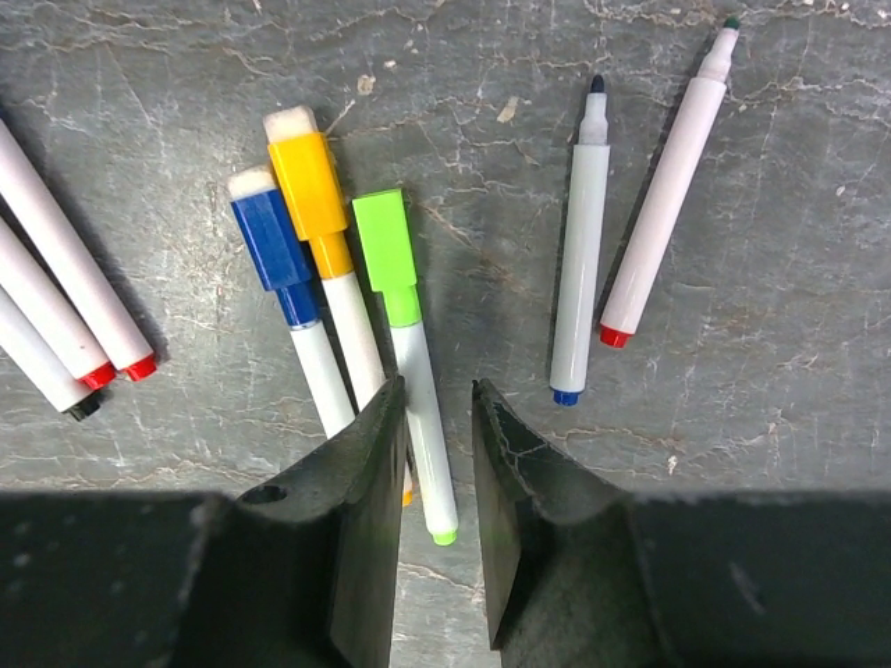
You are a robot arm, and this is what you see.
Operator: Quick check: width of the yellow pen cap at (298,149)? Use a full sentence.
Robot: The estimated width of the yellow pen cap at (298,149) is 0.5 inches.
Operator: Tell me if the green cap at (382,223) is wider than 0.89 inches. Answer yes or no.
Robot: no
Operator: Length of the yellow pen cap at (298,149) (longest side)? Use a full sentence.
Robot: A ruler laid along the yellow pen cap at (298,149) would read about 1.6 inches.
Operator: Before I go further, how long is the green cap at (382,223)? Use a full sentence.
Robot: Lengthwise, the green cap at (382,223) comes in at around 1.4 inches.
